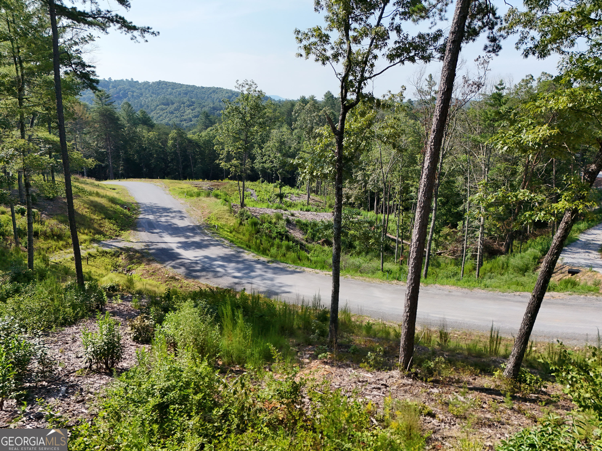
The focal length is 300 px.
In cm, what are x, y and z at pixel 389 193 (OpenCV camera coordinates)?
(752, -272, 2544)

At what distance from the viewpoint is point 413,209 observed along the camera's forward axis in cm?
2700

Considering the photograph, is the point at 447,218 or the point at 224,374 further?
the point at 447,218

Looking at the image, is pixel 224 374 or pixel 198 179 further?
pixel 198 179

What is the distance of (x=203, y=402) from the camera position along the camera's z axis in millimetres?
3959

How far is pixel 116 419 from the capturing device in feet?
11.8

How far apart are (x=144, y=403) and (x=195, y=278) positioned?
371 inches

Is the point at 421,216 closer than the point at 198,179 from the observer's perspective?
Yes

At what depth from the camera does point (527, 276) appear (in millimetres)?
14578

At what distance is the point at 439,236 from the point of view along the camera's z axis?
24.0m

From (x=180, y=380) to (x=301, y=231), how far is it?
59.1ft

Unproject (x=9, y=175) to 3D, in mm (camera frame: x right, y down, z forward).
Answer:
(-11557, -1998, 11867)

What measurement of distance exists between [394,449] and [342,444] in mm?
571

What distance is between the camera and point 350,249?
21750 millimetres

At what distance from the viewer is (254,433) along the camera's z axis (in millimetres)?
3295

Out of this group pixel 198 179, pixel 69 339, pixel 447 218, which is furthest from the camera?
pixel 198 179

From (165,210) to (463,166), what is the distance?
22.9 meters

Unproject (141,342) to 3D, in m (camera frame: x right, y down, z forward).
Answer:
(-3.71, 2.72, 6.96)

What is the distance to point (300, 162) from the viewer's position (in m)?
7.64

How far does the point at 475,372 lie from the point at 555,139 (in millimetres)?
4826

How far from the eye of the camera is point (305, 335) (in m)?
8.02

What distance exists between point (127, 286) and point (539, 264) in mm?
20051

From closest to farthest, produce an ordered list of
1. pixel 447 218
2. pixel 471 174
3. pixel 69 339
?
pixel 69 339
pixel 471 174
pixel 447 218
